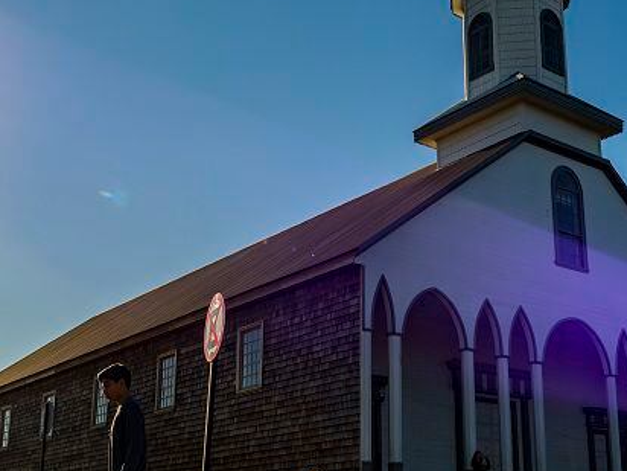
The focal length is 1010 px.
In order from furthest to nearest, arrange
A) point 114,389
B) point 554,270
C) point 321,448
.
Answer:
point 554,270, point 321,448, point 114,389

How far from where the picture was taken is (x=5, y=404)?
1577 inches

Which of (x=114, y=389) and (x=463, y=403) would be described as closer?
(x=114, y=389)

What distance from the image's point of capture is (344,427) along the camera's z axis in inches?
819

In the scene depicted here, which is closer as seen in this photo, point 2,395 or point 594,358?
point 594,358

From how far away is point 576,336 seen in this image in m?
27.2

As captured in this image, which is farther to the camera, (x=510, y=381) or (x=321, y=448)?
(x=510, y=381)

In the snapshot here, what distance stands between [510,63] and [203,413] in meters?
12.3

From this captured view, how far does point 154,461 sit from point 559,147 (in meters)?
13.6

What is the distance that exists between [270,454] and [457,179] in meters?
7.51

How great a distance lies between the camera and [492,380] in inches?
1027

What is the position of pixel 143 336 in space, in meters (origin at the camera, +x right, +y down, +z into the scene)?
(-4.88, 2.89, 28.98)

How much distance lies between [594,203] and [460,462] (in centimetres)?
788

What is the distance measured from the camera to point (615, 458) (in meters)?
25.0

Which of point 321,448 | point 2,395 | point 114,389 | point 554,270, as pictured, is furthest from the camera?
point 2,395

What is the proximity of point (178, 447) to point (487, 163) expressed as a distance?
10.9 m

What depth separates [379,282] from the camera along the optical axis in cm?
2155

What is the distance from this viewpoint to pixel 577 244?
26.5 metres

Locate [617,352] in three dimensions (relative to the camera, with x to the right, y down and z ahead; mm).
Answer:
(7595, 2931, 26532)

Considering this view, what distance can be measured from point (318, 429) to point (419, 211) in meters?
5.13

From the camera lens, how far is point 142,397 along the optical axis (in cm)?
2894

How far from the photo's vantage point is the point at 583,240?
87.3ft

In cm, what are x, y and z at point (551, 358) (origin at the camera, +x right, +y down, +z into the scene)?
(640, 332, 2836)
